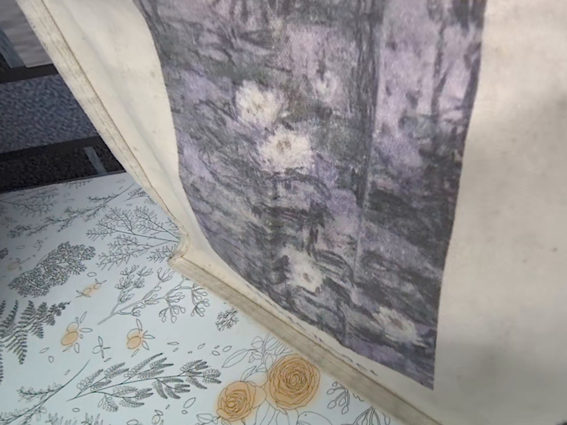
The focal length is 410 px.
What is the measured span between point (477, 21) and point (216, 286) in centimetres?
29.8

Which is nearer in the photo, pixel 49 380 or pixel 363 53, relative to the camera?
pixel 363 53

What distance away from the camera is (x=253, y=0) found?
5.93 inches

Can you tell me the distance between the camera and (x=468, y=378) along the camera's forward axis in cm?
17.0

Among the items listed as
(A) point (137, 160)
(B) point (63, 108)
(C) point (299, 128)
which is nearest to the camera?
(C) point (299, 128)

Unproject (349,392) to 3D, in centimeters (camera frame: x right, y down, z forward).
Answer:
(4.8, 11.6, 27.8)

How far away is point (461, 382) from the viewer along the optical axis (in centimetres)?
17.5

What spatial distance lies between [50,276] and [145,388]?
163 mm

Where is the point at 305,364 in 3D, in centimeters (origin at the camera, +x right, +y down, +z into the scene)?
(1.9, 10.4, 30.0)

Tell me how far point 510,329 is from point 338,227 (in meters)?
0.079

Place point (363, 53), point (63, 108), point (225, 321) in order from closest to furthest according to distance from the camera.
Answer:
point (363, 53) → point (225, 321) → point (63, 108)

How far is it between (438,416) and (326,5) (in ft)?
0.723

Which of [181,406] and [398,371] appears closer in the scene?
[398,371]

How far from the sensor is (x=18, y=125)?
1.652 feet

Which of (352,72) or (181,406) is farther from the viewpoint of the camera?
(181,406)

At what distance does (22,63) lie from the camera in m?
0.460

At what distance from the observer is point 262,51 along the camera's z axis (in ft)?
0.525

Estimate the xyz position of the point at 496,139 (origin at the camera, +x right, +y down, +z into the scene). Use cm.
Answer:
(6.2, -2.0, 11.0)

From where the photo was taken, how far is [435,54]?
0.370 feet

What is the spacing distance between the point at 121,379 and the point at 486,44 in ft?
1.064

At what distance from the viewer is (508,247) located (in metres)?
0.122

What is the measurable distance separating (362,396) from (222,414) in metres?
0.097

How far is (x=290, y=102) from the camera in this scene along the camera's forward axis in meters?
0.163
